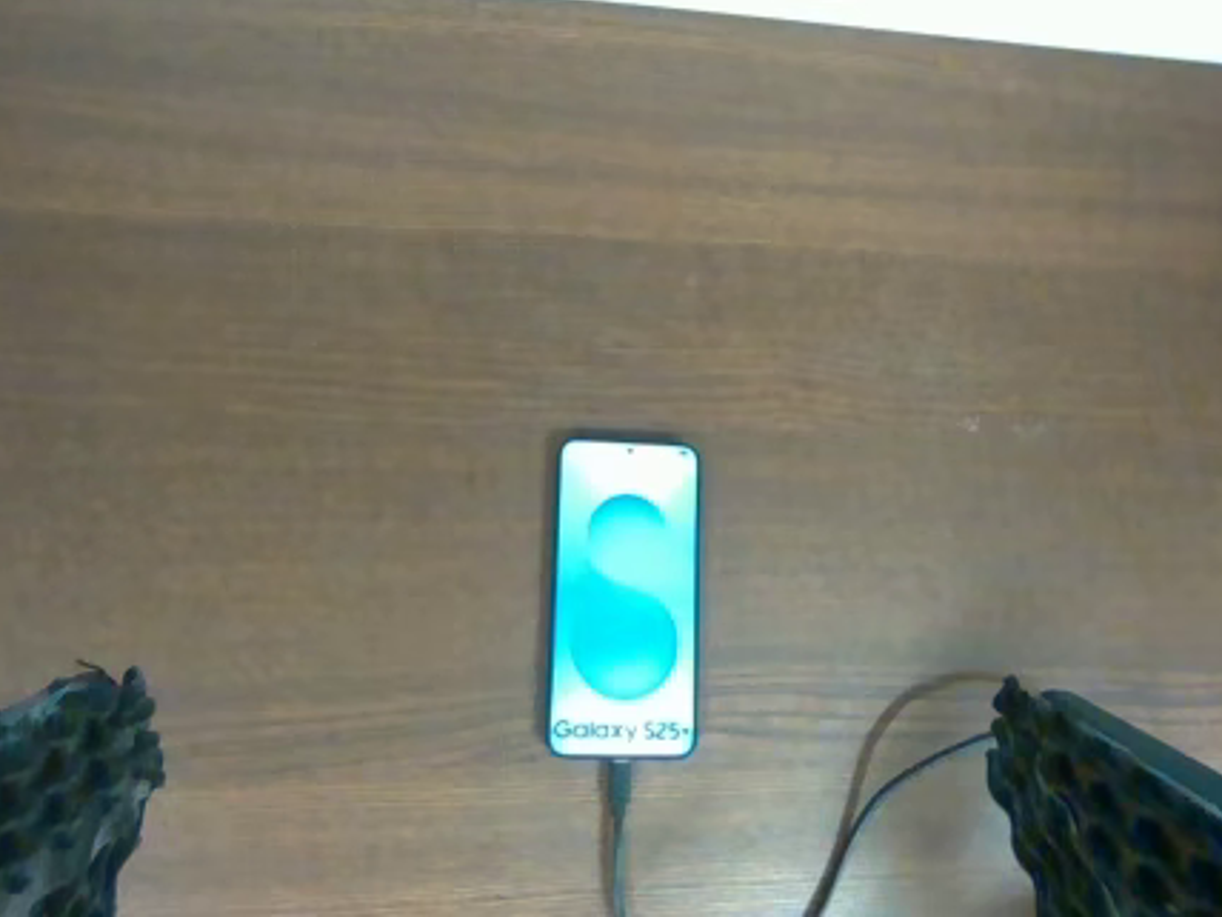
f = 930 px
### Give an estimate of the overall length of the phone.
15.8 cm

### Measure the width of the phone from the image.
7.4 cm

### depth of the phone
48.0 cm

